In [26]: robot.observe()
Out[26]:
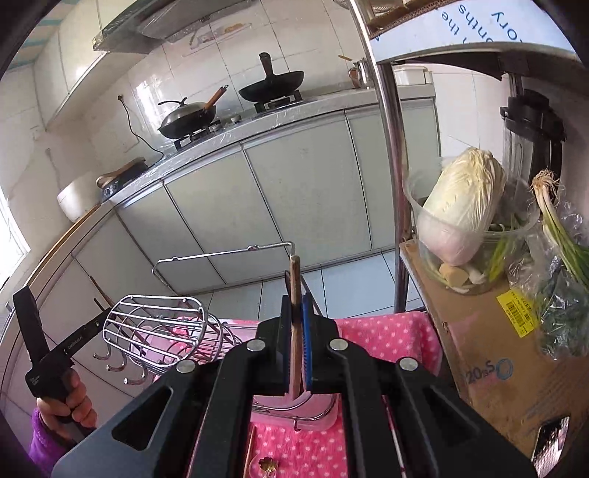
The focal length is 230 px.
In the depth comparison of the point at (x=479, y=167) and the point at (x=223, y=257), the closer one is the point at (x=479, y=167).
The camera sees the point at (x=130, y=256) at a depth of 98 cm.
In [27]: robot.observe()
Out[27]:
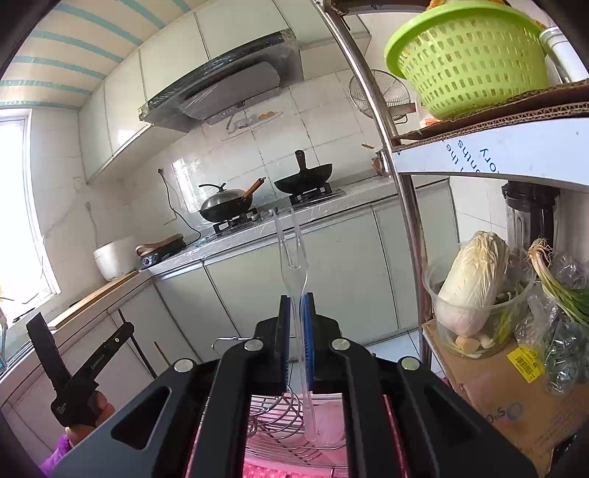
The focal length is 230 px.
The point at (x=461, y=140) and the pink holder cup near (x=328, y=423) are 33 cm apart.
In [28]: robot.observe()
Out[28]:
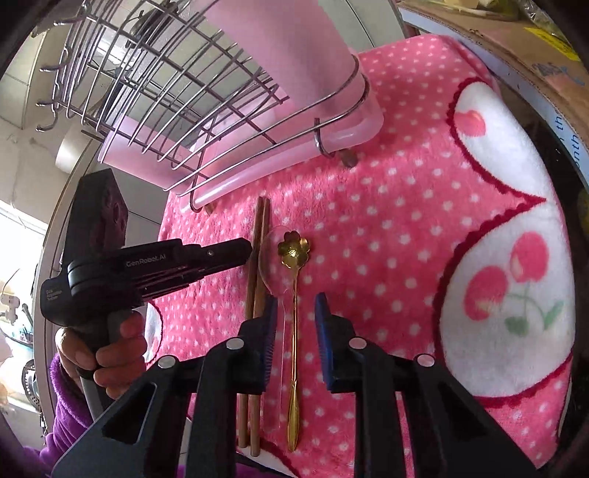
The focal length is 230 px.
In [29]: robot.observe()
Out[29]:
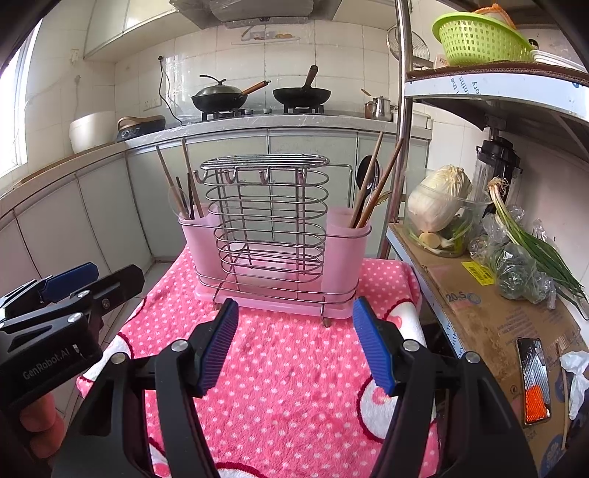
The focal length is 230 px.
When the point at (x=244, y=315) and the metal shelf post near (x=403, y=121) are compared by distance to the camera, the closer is the point at (x=244, y=315).
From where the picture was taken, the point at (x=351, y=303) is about 33 cm away.
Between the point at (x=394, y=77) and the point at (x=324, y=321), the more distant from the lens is the point at (x=394, y=77).
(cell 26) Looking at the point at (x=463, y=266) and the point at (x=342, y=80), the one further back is the point at (x=342, y=80).
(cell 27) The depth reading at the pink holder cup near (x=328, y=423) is 19 cm.
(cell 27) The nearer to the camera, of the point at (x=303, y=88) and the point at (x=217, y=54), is the point at (x=217, y=54).
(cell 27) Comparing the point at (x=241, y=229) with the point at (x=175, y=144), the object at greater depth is the point at (x=175, y=144).
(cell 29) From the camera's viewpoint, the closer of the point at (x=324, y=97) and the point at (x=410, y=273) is the point at (x=410, y=273).
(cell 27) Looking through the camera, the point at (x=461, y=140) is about 16 cm away.
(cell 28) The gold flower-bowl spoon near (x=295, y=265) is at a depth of 17 cm.
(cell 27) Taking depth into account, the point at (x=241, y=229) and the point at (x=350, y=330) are 72 cm apart.
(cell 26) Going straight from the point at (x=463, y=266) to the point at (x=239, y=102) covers 136 cm.
